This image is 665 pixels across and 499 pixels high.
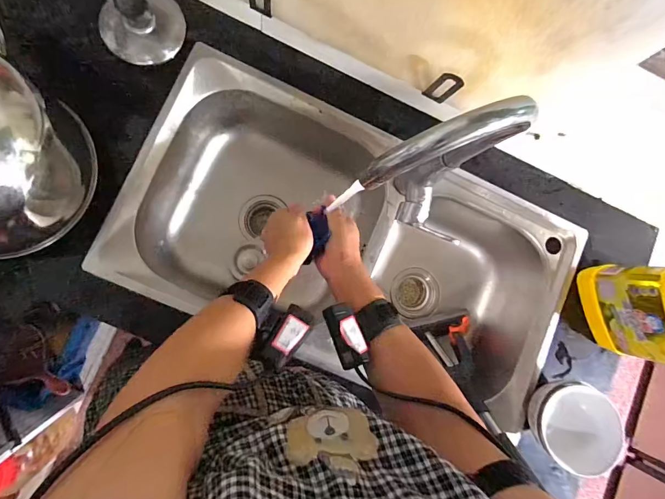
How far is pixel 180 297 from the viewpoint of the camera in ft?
1.96

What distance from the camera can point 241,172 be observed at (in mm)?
766

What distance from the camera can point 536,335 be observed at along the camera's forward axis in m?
0.66

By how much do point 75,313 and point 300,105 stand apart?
838 mm

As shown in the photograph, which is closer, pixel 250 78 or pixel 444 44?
pixel 444 44

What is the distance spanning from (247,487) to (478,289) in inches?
26.61

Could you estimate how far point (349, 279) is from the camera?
48.4cm

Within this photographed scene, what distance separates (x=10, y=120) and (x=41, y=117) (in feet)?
0.11

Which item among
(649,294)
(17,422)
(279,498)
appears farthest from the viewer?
(17,422)

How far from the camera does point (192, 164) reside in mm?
722

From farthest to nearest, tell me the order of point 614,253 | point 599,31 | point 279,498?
point 614,253 → point 599,31 → point 279,498

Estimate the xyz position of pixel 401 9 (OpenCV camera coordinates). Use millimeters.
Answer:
(74, -260, 401)

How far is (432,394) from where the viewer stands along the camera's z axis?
401mm

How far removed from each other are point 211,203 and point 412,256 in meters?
0.44

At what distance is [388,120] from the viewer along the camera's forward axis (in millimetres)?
646

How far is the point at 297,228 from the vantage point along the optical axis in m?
0.48

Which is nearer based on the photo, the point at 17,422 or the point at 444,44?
the point at 444,44

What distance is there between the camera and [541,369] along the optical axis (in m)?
0.65

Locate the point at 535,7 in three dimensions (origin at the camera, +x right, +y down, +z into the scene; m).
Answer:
(0.189, -0.228, 0.353)

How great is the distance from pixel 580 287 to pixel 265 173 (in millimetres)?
620

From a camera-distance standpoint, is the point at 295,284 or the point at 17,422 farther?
the point at 17,422

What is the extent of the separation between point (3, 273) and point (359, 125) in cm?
84.1

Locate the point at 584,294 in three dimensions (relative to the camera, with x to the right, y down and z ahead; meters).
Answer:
(0.425, 0.074, 0.658)
